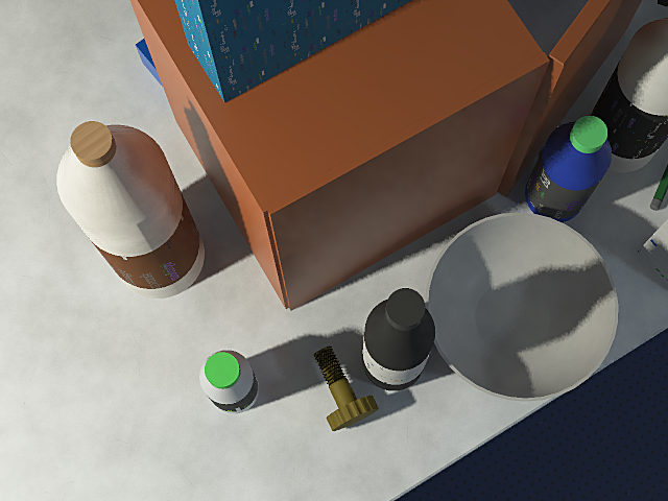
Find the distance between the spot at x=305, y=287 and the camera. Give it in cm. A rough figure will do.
104
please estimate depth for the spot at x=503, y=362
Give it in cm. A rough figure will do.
107
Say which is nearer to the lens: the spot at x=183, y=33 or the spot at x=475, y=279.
spot at x=183, y=33
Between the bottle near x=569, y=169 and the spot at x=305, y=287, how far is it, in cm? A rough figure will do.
26
